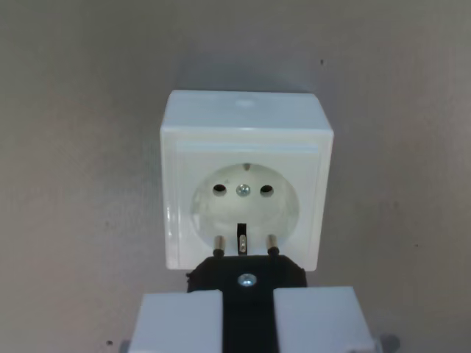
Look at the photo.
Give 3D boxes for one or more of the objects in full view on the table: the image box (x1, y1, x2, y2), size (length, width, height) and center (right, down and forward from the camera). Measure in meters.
white power socket: [160, 90, 333, 271]; [0.058, 0.058, 0.051]; [0.003, -0.002, 0.180] m

